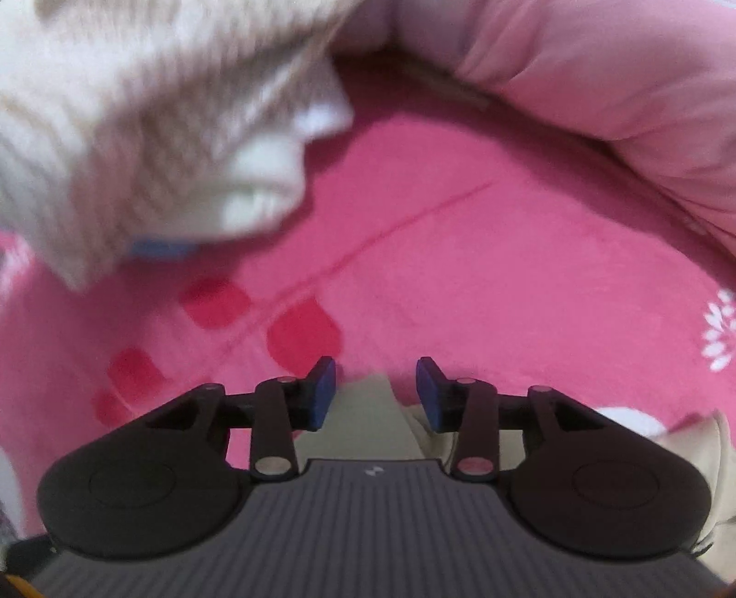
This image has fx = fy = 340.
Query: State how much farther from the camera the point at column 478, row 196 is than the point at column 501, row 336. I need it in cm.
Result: 3.0
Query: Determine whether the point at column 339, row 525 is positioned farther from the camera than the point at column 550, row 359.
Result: No
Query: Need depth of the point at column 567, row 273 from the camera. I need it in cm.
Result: 15.2
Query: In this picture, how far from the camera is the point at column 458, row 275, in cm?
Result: 15.9
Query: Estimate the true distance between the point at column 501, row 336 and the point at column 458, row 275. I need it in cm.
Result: 3.5
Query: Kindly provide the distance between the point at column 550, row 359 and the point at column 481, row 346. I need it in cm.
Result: 3.3
